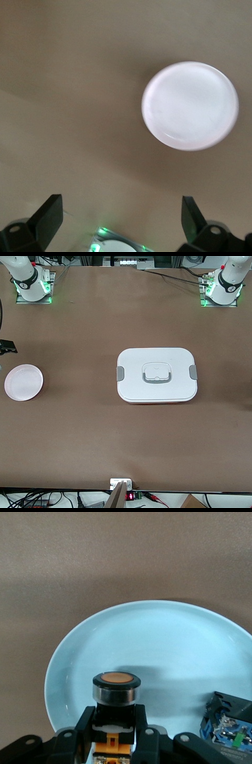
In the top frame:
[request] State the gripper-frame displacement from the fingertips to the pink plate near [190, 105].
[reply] 12.4 centimetres right; 7.3 centimetres up; 26.5 centimetres forward
